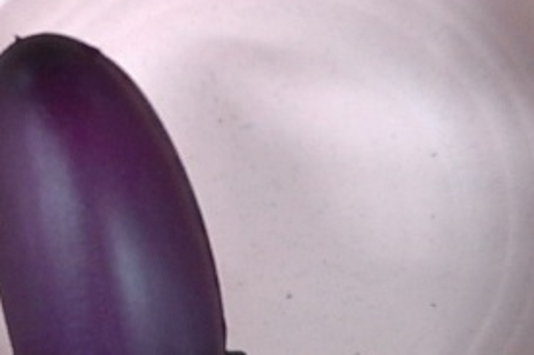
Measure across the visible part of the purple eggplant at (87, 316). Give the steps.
Physical size ≈ 3.7 cm
Opposite edges: (8, 326), (220, 301)
Size in pixels = √((220 - 8)² + (326 - 301)²) = 213 px
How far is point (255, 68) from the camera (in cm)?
20.3
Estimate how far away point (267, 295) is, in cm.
21.7
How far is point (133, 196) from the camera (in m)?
0.122
